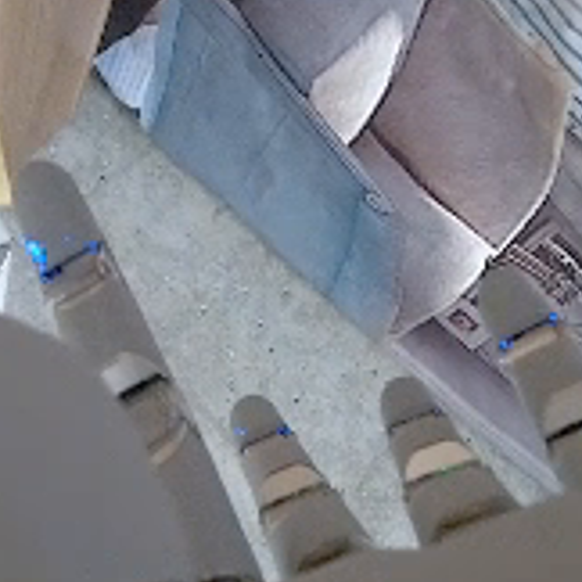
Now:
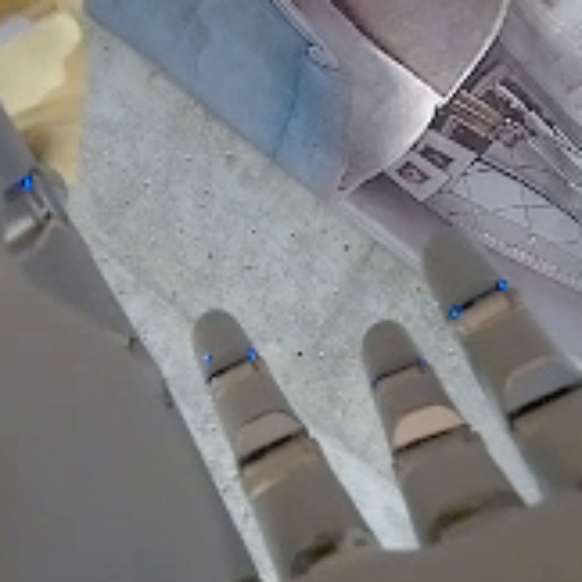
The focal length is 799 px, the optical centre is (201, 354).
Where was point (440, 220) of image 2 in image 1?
[489, 371]
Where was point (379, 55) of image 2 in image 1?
[433, 205]
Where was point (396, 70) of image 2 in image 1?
[449, 220]
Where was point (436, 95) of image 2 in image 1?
[487, 246]
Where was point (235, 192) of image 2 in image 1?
[289, 327]
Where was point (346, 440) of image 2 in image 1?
out of view
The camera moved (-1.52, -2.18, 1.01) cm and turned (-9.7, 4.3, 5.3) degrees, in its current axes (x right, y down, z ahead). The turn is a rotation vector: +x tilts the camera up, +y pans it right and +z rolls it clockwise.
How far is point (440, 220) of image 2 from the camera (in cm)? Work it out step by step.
In image 1: (489, 371)
Lens distortion: small, but non-square pixels can throw off triangulation
Depth ≈ 82.5 cm
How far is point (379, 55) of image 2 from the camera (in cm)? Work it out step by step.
In image 1: (433, 205)
Lens distortion: small, but non-square pixels can throw off triangulation
Depth ≈ 68.0 cm
